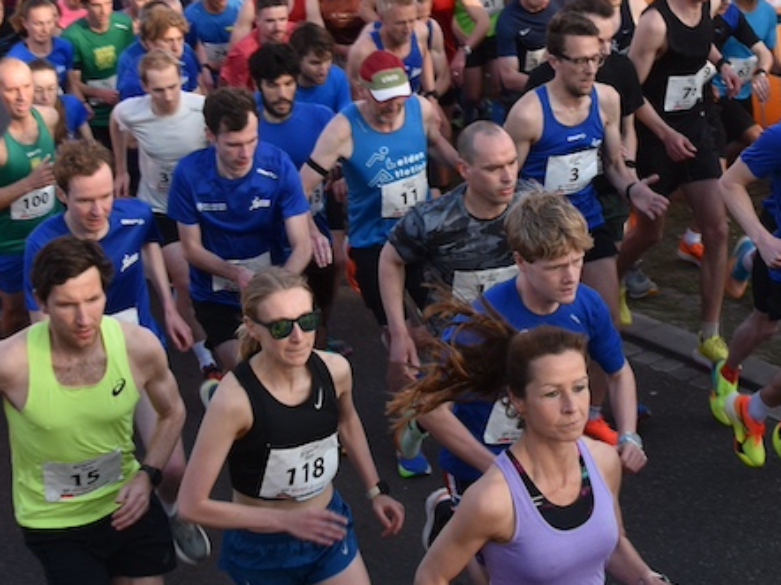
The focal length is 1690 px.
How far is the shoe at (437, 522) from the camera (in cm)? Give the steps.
Opposite edges: (459, 497), (425, 551)
Real size across the line of sight ≈ 20.2 cm
Apparent size = √((459 - 425)² + (551 - 497)²) = 64 px
Distance from the camera = focal length · real size / apparent size = 1690 · 20.2 / 64 = 533.4 cm
